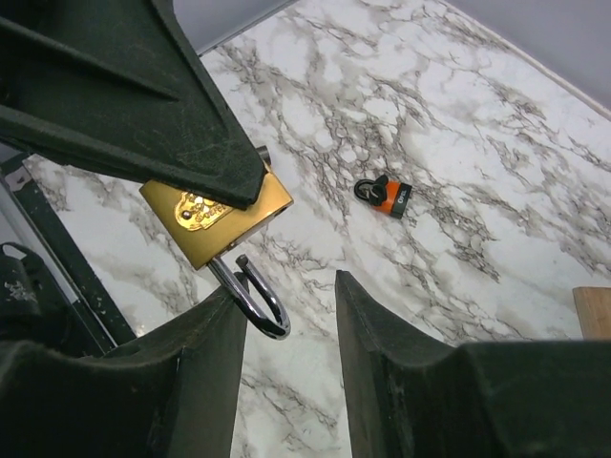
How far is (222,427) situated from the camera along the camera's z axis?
0.099m

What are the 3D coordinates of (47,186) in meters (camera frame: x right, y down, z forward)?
(-0.359, -0.061, 0.510)

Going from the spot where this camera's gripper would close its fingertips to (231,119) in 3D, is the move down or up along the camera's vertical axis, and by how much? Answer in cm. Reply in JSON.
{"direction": "up", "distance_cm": 5.2}

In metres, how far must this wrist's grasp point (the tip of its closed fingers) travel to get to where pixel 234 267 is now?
0.332

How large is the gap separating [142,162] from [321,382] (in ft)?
1.221

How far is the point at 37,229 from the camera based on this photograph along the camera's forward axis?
1.612ft

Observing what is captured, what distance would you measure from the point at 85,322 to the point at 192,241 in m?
0.417

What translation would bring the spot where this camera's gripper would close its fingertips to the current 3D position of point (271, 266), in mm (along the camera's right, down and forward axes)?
(-39, 25, 320)

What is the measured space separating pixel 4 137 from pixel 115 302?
1.301 feet

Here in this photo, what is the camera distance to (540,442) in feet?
0.095

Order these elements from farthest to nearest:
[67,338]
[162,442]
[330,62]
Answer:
[330,62], [67,338], [162,442]

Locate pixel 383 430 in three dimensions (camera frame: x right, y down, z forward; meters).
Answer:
(0.013, 0.034, 0.063)

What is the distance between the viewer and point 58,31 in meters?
0.103

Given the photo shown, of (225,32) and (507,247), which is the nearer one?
(507,247)

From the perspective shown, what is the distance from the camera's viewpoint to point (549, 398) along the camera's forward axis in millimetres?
31

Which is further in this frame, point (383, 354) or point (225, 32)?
point (225, 32)

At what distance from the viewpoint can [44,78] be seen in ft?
0.333

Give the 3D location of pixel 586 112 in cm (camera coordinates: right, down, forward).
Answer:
(42.5, -18.2, 56.5)

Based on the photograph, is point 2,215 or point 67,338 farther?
point 2,215

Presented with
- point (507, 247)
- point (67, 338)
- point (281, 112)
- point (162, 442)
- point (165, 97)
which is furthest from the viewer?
point (281, 112)

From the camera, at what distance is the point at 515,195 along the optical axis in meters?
0.509

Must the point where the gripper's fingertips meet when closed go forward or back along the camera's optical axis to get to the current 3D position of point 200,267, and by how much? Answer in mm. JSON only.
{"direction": "back", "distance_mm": 36}

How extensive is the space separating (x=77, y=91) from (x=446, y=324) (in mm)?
436

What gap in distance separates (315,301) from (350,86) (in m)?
0.338

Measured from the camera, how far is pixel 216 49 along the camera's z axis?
0.608m

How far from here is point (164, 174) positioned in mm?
104

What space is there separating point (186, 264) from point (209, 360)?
1.322 feet
